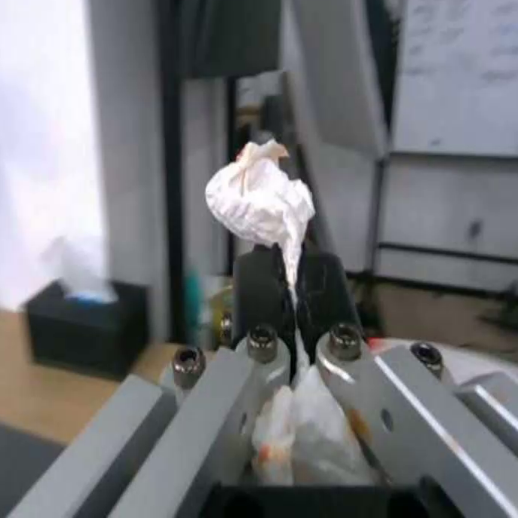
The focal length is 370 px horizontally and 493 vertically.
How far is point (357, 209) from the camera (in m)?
2.905
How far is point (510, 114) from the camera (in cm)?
232.0
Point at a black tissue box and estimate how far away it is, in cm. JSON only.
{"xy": [92, 338], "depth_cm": 64.6}
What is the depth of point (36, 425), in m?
0.595
